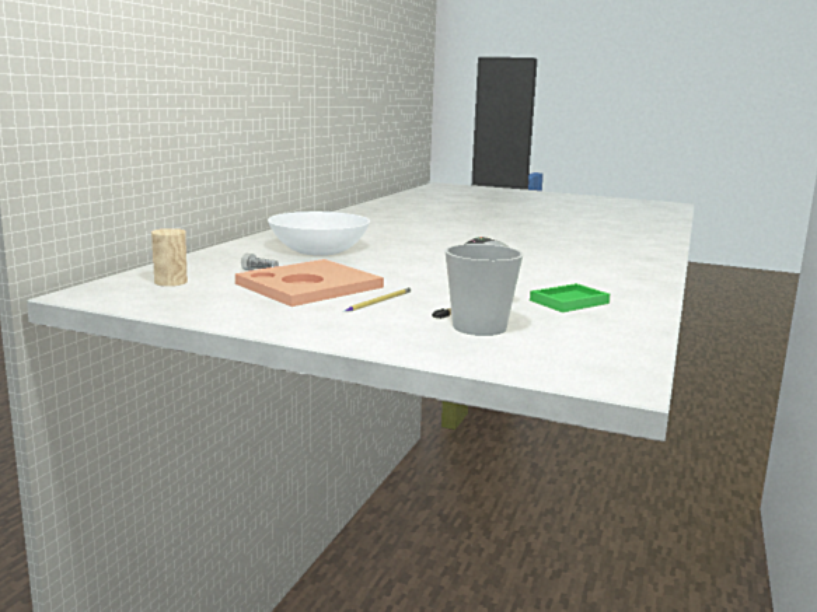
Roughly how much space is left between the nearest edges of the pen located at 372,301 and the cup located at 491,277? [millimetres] 112
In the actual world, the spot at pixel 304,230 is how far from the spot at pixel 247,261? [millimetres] 110
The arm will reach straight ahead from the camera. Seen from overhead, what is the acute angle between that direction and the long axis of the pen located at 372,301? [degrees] 36
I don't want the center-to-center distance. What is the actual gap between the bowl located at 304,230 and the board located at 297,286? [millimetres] 55
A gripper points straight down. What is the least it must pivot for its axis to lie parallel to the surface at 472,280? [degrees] 9
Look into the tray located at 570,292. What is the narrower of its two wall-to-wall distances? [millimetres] 49
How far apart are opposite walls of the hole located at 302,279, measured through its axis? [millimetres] 55
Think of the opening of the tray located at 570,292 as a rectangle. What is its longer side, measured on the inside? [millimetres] 74
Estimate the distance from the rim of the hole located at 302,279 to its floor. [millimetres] 11
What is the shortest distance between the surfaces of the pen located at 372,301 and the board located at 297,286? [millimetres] 35
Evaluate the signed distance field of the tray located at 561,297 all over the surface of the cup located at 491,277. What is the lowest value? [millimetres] 93
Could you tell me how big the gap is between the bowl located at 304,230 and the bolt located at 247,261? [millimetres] 81
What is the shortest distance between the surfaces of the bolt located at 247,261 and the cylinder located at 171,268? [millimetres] 82
